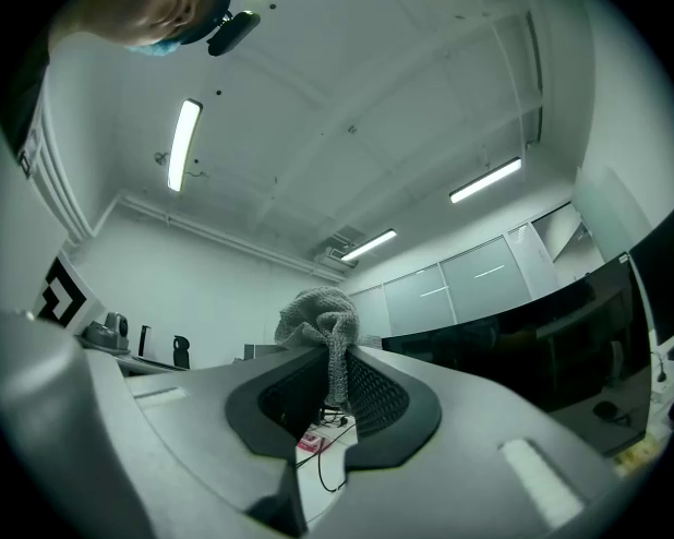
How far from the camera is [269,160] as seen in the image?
197.9cm

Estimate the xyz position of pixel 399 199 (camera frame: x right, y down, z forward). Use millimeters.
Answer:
(1228, -1377, 2941)

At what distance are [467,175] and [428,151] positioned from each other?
1095 mm

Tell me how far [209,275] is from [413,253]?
370.6 cm

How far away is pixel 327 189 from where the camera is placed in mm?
2648

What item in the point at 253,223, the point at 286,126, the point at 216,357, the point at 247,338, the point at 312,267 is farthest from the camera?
the point at 312,267

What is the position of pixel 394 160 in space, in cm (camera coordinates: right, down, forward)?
(89.8, -170.4, 221.0)

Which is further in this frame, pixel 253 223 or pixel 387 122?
pixel 253 223

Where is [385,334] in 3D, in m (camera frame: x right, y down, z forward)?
(0.916, 1.235, 2.934)

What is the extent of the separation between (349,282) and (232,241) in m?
2.68

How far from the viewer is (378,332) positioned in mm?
3043

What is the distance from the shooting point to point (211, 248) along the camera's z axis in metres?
2.54

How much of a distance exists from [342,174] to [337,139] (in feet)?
1.92

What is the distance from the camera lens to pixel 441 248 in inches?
101.98

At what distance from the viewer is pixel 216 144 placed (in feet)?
5.22

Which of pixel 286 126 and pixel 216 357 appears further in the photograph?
pixel 216 357

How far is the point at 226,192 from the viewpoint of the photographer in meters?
2.33

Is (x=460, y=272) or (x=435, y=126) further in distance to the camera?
(x=460, y=272)

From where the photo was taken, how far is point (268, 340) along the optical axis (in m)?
2.68

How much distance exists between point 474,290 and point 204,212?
4883 mm

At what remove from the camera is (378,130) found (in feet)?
5.83

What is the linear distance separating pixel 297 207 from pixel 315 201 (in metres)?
0.39

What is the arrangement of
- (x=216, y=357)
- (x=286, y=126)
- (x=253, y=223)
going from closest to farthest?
(x=286, y=126), (x=216, y=357), (x=253, y=223)
